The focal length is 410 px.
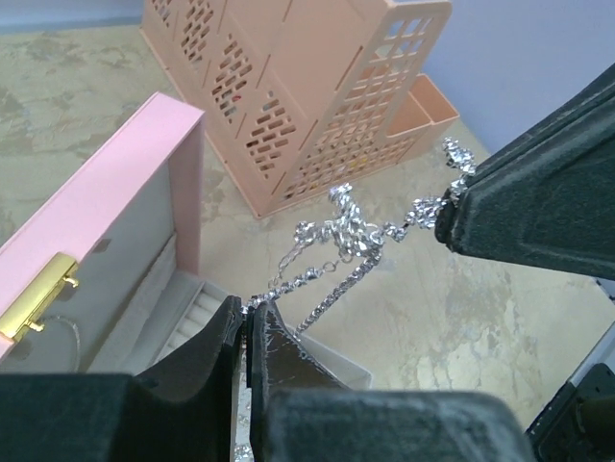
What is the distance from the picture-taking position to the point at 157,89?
0.515 metres

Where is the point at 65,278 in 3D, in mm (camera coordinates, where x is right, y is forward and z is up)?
(-82, 133, -16)

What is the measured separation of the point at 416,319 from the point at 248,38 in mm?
364

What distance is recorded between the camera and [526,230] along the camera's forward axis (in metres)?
0.085

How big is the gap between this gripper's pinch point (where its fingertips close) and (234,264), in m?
0.302

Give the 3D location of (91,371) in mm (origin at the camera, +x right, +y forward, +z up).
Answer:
(-126, 228, -81)

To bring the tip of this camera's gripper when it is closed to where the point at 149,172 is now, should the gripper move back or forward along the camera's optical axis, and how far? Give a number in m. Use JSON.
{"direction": "forward", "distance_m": 0.022}

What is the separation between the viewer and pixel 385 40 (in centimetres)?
30.8

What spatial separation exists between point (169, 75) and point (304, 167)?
0.247 m

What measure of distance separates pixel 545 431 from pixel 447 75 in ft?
2.029

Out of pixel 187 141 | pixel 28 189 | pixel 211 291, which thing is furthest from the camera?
pixel 28 189

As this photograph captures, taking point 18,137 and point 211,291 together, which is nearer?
point 211,291

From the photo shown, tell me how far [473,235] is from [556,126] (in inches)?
1.15

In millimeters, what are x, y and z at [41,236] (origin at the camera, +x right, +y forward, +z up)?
(-96, 140, -2)

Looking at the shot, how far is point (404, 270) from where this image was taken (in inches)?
21.15

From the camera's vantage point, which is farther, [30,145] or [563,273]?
[563,273]

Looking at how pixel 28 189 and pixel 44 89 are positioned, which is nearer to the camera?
pixel 28 189

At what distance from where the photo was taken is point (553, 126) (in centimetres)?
8.9

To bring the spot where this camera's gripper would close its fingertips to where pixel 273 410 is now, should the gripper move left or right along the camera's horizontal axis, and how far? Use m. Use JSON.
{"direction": "right", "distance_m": 0.017}

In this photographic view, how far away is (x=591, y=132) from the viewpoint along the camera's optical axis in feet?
0.266

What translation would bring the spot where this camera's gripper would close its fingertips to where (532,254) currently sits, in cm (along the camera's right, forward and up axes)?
(6.5, -6.1, 2.2)

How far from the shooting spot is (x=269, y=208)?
1.553 feet

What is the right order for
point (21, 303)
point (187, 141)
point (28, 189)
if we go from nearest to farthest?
point (21, 303) < point (187, 141) < point (28, 189)

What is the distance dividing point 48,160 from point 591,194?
466 millimetres

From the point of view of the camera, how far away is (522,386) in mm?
525

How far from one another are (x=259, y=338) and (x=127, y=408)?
0.068 metres

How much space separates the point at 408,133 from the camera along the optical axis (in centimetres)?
53.8
